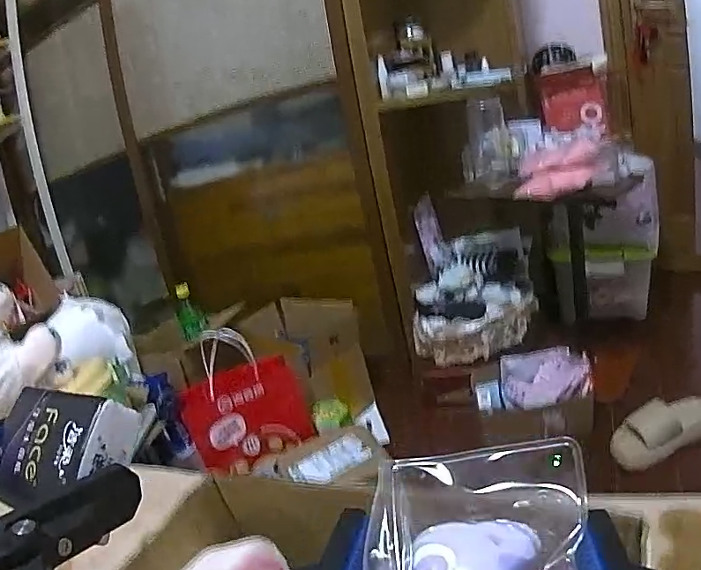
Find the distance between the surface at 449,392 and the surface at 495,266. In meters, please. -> 0.32 metres
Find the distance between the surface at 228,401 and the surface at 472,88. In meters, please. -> 0.83 metres
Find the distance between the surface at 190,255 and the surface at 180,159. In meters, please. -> 0.29 metres
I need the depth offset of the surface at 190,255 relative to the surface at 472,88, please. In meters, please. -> 0.48 metres
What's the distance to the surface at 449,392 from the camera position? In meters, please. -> 1.21 metres
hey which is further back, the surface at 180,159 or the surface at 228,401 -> the surface at 180,159
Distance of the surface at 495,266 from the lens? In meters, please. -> 1.27 metres
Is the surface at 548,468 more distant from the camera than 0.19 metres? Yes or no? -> no
